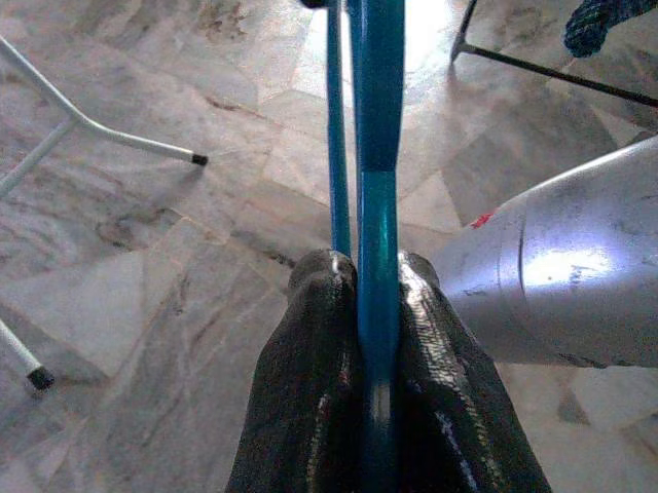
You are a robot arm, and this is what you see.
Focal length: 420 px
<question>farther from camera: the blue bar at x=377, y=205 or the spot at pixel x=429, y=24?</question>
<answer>the spot at pixel x=429, y=24</answer>
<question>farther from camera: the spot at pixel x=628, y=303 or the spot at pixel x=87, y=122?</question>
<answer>the spot at pixel x=87, y=122</answer>
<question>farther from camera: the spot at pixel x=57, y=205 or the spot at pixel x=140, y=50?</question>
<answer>the spot at pixel x=140, y=50</answer>
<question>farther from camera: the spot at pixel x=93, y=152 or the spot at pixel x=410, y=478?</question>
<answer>the spot at pixel x=93, y=152</answer>
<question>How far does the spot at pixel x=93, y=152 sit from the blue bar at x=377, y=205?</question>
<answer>0.987 metres</answer>
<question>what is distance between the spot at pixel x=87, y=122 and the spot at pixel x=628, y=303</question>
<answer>0.858 metres</answer>
